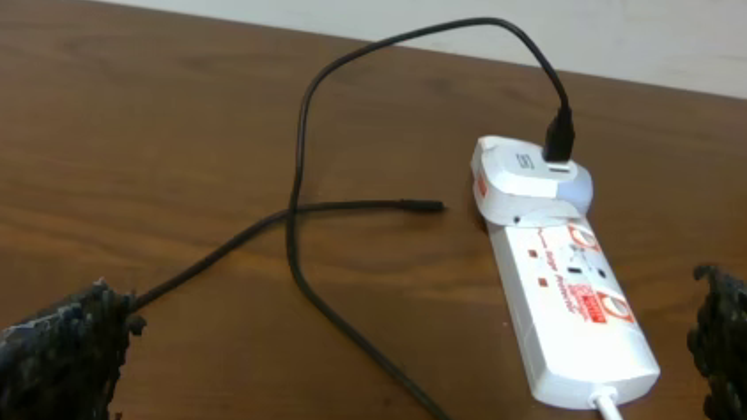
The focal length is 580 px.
How far is the fingertip position from the white adapter located at column 583, row 344?
[A] 0.415 m
[B] 0.059 m
[C] 0.217 m
[D] 0.113 m
C
